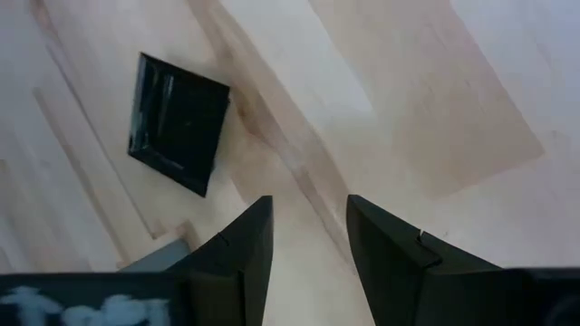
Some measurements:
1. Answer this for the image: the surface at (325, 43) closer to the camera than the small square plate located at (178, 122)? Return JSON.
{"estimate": true}
